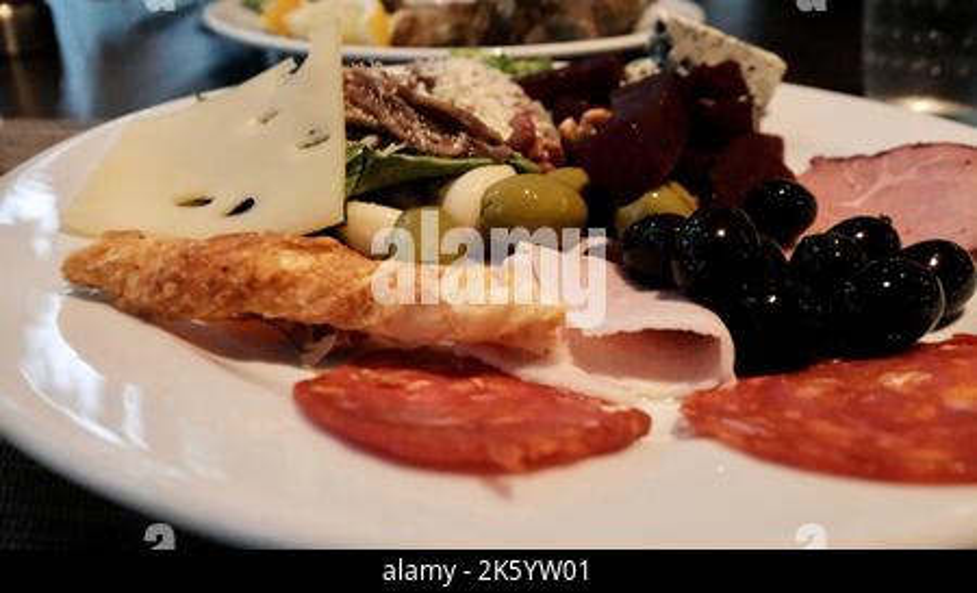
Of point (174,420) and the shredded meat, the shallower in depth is point (174,420).
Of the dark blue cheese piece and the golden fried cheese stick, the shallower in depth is the golden fried cheese stick.
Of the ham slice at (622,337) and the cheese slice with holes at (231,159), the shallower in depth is the ham slice.
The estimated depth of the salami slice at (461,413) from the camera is 32.8 cm.
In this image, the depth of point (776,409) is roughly 33.5 cm.
